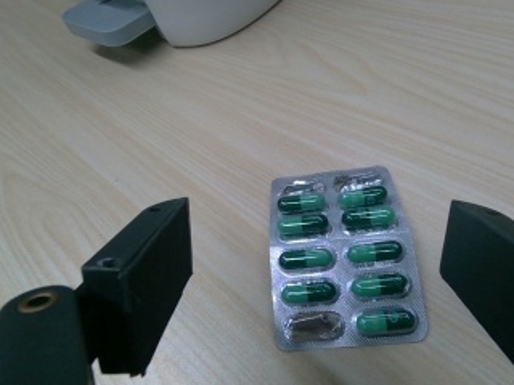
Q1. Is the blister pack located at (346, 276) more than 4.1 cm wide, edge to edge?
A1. yes

